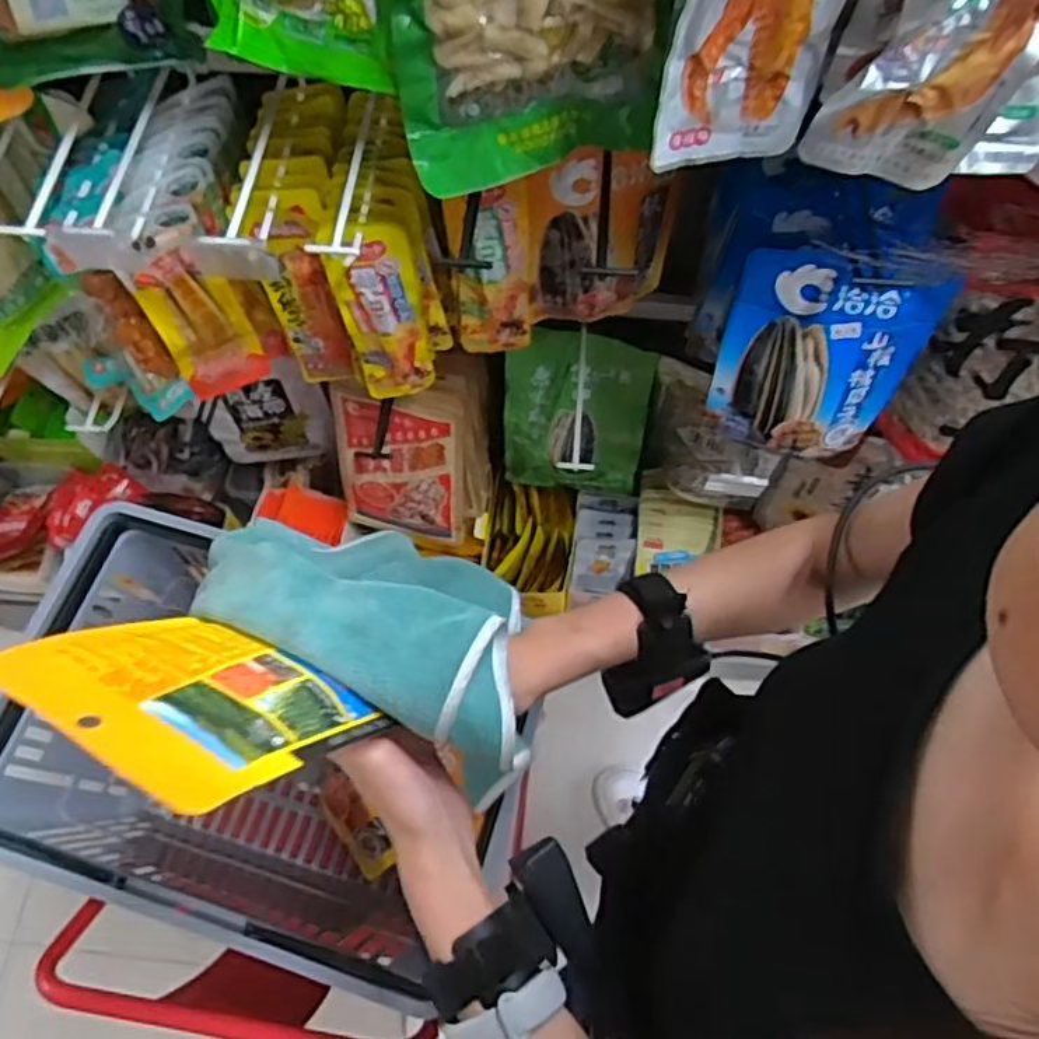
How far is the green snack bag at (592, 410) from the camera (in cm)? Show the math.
Edges: (580, 331), (580, 490)
Actual size ≈ 19.9 cm
Apparent size = 490 - 331 = 159 px
Focal length ≈ 790 px
Distance = focal length × actual size / apparent size = 790 × 19.9 / 159 = 98.9 cm
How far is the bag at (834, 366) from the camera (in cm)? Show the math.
Edges: (733, 298), (923, 350)
Actual size ≈ 16.3 cm
Apparent size = √((923 - 733)² + (350 - 298)²) = 197 px
Distance = focal length × actual size / apparent size = 790 × 16.3 / 197 = 65.4 cm
